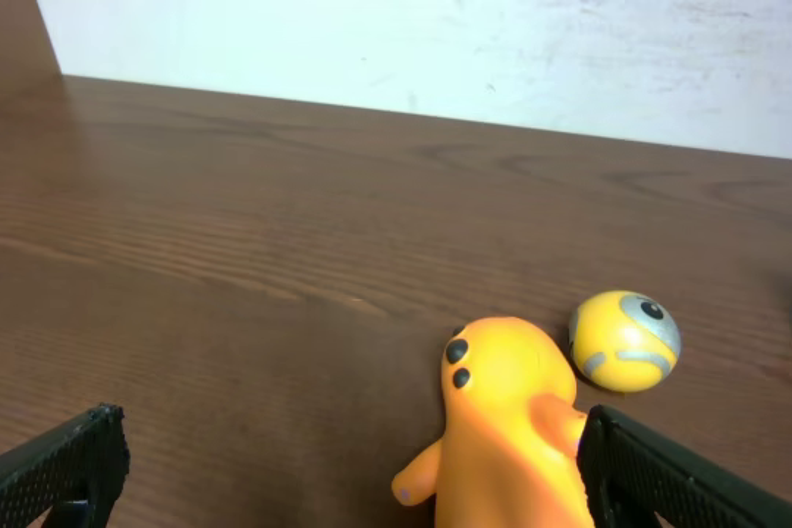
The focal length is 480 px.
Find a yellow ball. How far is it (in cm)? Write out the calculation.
Location: (622, 329)
Endpoints: (621, 290), (629, 391)
Span in pixels = sqrt((629 - 621)^2 + (391 - 290)^2) = 101 px
Actual span: about 5.6 cm
Distance from the camera = focal length * actual span / span in pixels = 480 * 5.6 / 101 = 26.6 cm
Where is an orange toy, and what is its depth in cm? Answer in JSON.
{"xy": [497, 468], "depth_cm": 18.8}
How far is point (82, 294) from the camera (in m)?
0.34
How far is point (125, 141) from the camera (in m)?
0.52
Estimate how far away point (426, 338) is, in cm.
31.3
